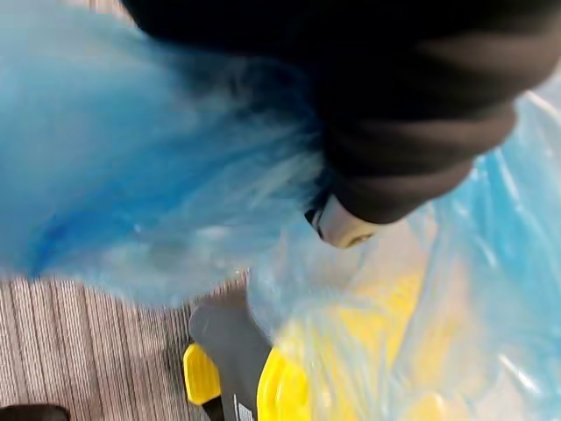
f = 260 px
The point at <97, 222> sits 7.1 centimetres from the camera.
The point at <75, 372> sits 51.6 centimetres from the camera.
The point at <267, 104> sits 6.9 centimetres from the camera.
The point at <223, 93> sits 6.5 centimetres from the camera.
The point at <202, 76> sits 6.2 centimetres from the camera.
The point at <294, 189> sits 9.0 centimetres from the camera.
